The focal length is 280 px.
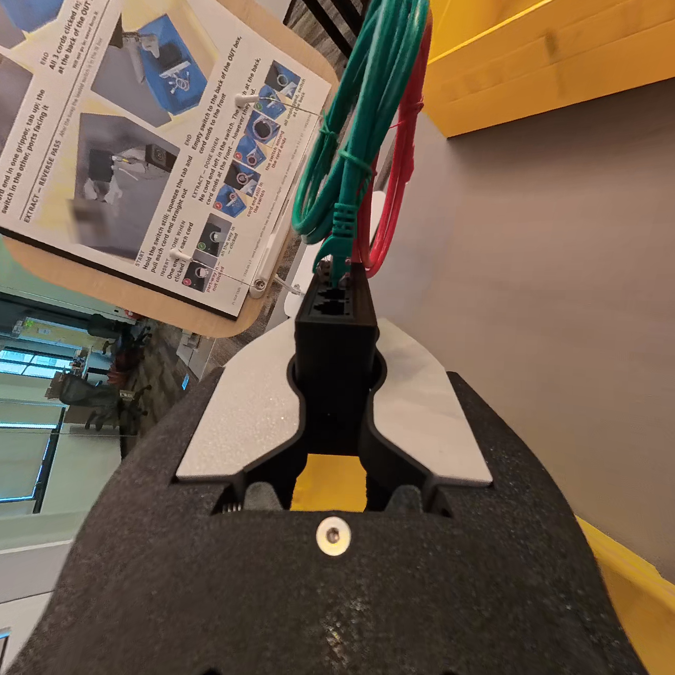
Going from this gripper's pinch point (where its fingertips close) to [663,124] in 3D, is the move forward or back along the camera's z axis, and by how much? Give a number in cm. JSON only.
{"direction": "forward", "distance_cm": 7.2}

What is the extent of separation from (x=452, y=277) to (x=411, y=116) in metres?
0.217

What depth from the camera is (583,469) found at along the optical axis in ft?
0.638

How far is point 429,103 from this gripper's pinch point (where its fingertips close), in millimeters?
328

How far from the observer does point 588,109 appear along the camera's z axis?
257 mm

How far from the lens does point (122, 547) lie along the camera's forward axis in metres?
0.051

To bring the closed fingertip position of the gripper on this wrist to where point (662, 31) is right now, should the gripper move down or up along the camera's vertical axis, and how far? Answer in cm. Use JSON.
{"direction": "up", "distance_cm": 20.2}

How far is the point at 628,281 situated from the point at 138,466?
301 millimetres

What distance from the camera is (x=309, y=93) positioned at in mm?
313

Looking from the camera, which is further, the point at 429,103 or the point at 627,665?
the point at 429,103

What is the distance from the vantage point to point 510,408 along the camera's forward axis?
0.235 m

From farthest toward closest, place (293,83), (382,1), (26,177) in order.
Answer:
1. (293,83)
2. (26,177)
3. (382,1)

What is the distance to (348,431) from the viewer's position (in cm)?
9.8

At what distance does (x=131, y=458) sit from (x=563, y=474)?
25.8cm

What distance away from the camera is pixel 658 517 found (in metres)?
0.167

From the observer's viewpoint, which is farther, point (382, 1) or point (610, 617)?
point (382, 1)

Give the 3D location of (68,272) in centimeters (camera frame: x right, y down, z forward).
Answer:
(-25.8, -6.2, 27.1)

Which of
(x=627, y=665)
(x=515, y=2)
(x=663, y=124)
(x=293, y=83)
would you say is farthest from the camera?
(x=515, y=2)

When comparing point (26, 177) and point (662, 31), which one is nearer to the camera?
point (662, 31)

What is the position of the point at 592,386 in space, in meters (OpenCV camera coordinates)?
(0.184, 0.035, 0.204)

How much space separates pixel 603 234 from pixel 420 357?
0.236 m

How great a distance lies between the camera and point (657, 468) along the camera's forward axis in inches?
6.78

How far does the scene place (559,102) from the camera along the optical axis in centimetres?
26.9

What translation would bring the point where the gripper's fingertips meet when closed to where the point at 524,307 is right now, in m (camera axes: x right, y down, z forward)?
(0.165, -0.018, 0.105)

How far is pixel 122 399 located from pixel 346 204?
17.448 ft

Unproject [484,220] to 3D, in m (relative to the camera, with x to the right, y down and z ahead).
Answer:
(0.155, -0.123, 0.298)

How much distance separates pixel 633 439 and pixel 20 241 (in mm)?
509
